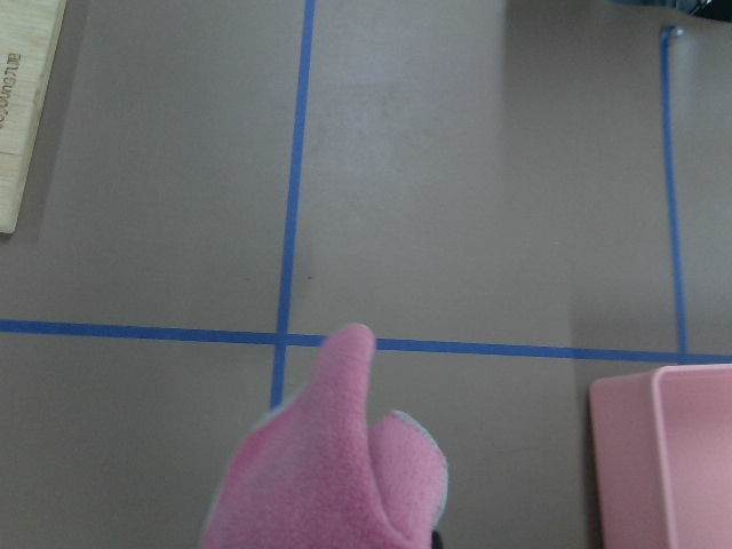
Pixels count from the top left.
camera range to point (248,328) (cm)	46.0
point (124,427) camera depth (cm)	42.8
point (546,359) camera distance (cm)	50.3
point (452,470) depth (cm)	46.8
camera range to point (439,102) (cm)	53.8
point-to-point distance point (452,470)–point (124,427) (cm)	27.9
